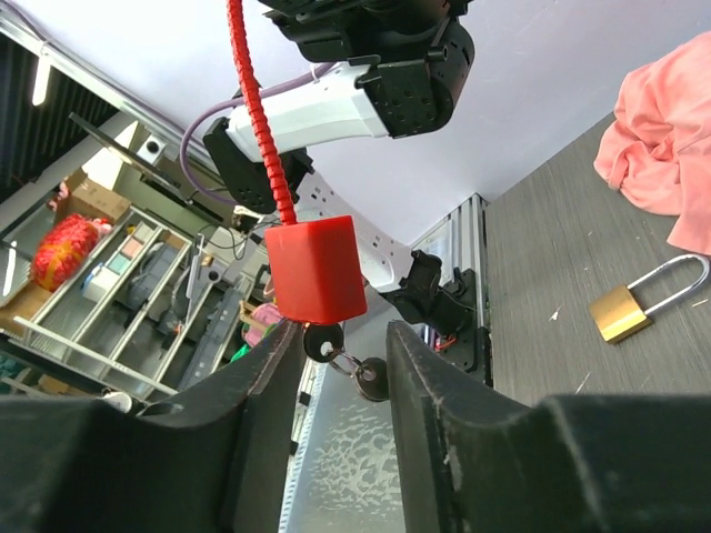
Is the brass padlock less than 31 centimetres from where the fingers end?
No.
